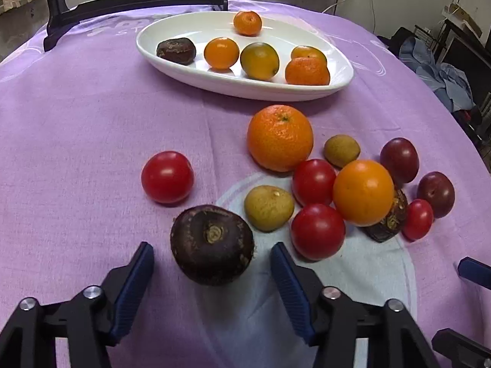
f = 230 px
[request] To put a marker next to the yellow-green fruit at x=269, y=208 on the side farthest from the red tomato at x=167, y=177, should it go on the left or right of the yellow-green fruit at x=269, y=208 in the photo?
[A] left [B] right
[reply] B
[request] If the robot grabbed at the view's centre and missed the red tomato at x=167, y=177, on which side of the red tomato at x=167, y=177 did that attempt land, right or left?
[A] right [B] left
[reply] A
